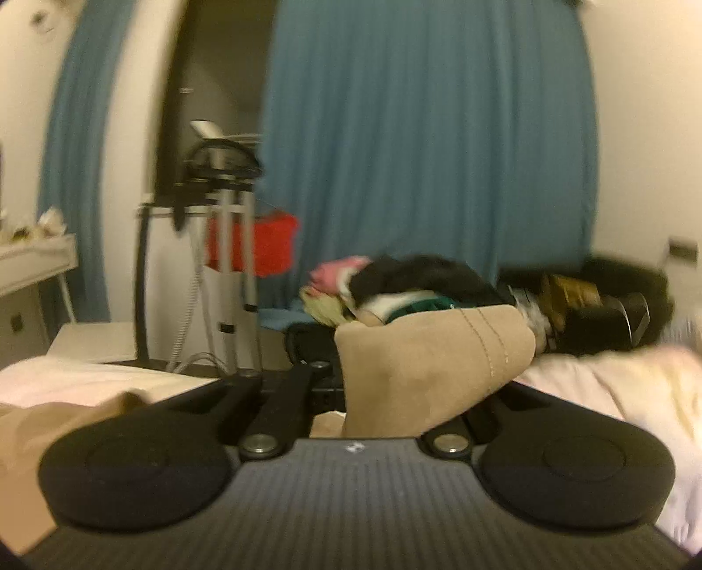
So how far away from us is point <453, 97> in this picture, in m? No need to be exact.
1.3
If I'm looking through this camera, how far away is point <389, 116>, in m? No need to be exact.
1.3
Guess how far point <552, 81> is from the lens. Answer in m. No need to be exact.
1.3
